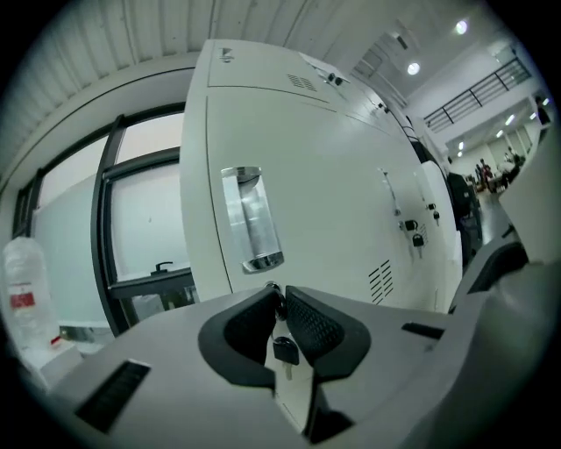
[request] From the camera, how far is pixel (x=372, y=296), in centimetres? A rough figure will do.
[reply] Maybe 16 centimetres.
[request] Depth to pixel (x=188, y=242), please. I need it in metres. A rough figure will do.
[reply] 0.11 metres from the camera.
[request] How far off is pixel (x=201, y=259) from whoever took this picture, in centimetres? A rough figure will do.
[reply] Its depth is about 11 centimetres.
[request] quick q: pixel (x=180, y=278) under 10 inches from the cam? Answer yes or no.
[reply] no
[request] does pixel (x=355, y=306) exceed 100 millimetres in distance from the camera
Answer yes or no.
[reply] no
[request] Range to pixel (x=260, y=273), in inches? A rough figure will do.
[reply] Around 5 inches.
